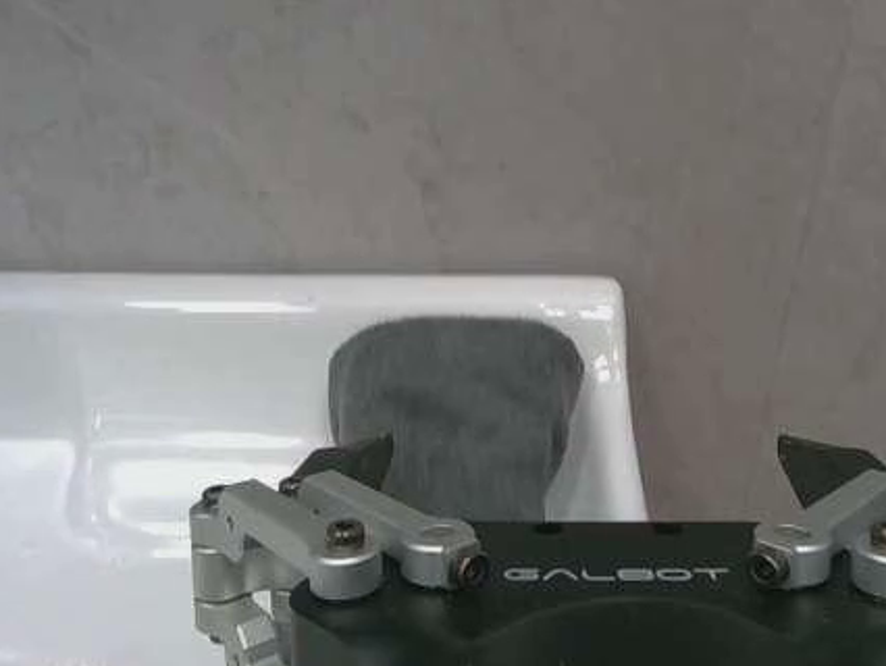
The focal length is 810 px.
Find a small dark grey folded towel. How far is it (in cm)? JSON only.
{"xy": [456, 402], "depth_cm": 26.5}
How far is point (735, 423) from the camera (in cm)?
38.5
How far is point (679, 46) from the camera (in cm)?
29.0
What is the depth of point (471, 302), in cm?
32.0
